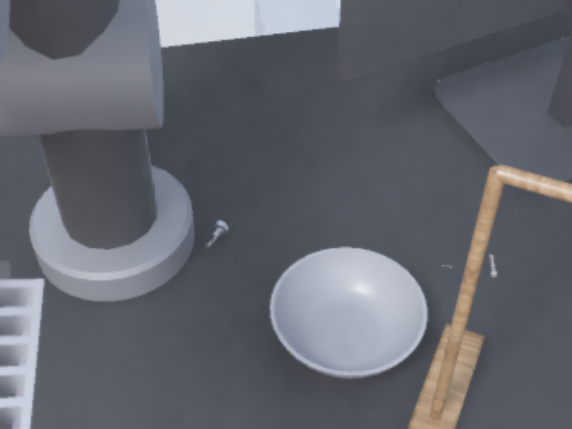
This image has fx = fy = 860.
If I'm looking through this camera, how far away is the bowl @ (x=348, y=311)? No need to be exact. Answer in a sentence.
It's roughly 671 millimetres from the lens.
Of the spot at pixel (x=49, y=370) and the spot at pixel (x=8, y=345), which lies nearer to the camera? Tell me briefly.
The spot at pixel (x=8, y=345), I think.
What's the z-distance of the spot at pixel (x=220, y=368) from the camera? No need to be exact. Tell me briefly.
Maybe 642 millimetres.
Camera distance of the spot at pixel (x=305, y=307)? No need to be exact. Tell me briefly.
Close to 670 millimetres.
